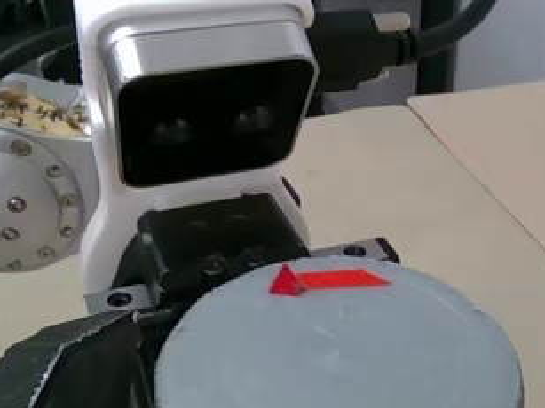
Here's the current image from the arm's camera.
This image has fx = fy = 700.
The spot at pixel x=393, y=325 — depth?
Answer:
Around 96 mm.
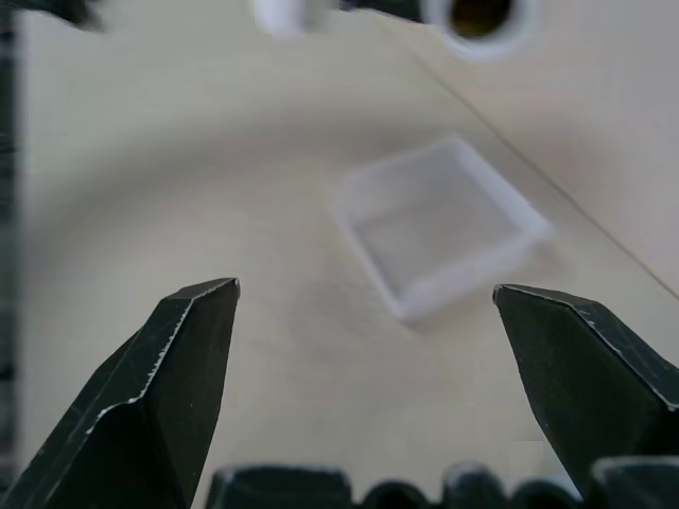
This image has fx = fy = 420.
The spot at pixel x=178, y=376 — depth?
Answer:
Around 66 mm.
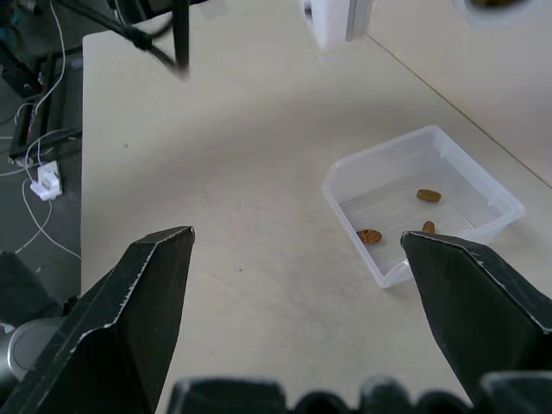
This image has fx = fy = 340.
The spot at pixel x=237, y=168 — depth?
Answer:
Around 351 mm.
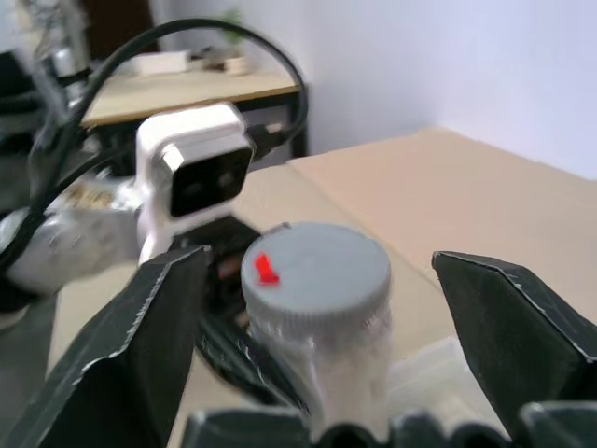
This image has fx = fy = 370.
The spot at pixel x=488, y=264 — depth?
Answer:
Around 80 mm.
